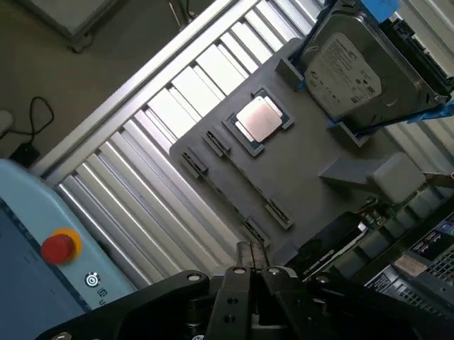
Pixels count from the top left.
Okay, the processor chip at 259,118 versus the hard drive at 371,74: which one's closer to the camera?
hard drive
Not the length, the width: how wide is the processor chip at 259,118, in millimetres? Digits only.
49
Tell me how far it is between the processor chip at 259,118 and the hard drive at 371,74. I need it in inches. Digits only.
5.1
